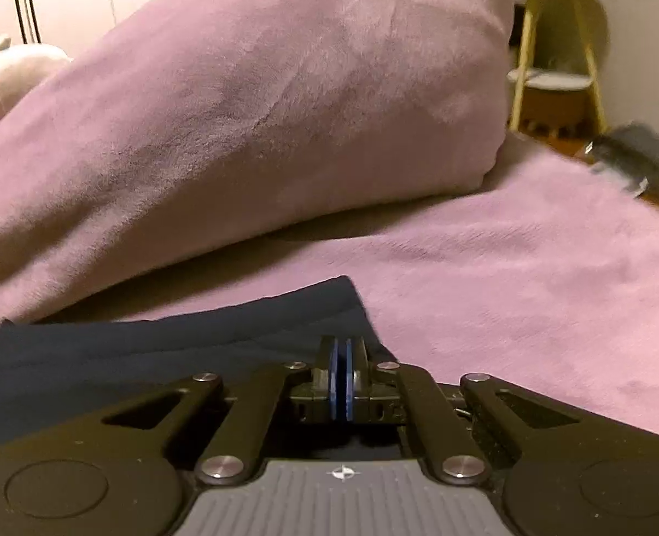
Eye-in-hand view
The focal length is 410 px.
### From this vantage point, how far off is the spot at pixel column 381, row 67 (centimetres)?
22.1 centimetres

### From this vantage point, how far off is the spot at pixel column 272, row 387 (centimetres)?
8.8 centimetres

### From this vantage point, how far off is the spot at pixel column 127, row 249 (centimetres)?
23.4 centimetres

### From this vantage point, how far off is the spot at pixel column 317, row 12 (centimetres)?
21.1 centimetres

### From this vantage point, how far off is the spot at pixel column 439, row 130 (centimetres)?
25.4 centimetres

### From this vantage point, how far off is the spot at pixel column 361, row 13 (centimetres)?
21.3 centimetres

